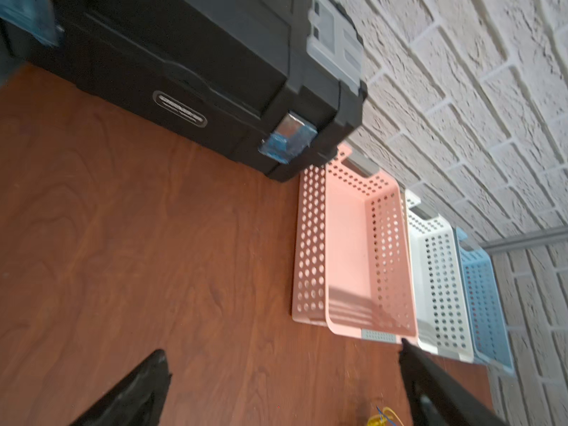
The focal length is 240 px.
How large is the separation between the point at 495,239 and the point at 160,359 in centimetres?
103.1

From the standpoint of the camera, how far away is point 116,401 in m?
0.067

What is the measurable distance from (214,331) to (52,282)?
0.555ft

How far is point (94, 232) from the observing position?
0.261 m

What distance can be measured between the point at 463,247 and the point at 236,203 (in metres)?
0.667

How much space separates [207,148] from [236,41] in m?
0.172

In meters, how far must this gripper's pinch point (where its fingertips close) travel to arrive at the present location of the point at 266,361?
0.263

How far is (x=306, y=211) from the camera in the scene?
0.405 meters

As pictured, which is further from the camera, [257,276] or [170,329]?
[257,276]

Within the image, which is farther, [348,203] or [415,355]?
[348,203]

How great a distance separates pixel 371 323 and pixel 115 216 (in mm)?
430

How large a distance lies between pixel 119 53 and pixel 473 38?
18.59 inches

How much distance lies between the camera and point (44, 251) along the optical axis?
0.235m

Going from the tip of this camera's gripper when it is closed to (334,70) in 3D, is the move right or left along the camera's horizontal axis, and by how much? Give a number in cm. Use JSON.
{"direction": "right", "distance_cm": 5.9}

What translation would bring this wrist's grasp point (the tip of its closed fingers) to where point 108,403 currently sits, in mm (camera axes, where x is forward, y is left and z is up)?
(-28, 51, 3)

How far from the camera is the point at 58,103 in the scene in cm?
27.3

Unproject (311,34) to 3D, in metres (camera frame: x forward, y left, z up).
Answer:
(0.285, -0.032, 0.196)

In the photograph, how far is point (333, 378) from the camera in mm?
366

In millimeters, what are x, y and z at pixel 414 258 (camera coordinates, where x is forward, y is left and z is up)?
(606, -336, -110)

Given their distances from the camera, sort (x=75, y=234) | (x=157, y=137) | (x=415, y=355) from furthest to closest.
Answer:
1. (x=157, y=137)
2. (x=75, y=234)
3. (x=415, y=355)

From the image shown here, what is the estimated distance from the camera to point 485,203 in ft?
2.178

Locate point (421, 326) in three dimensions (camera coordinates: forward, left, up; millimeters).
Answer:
(524, -308, -237)

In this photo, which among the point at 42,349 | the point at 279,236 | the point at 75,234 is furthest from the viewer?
the point at 279,236

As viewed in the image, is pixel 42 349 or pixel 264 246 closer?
pixel 42 349

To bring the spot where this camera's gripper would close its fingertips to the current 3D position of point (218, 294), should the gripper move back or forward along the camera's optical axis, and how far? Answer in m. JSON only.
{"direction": "forward", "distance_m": 0.218}

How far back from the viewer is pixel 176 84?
0.258 m

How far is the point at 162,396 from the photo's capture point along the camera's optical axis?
0.282 feet
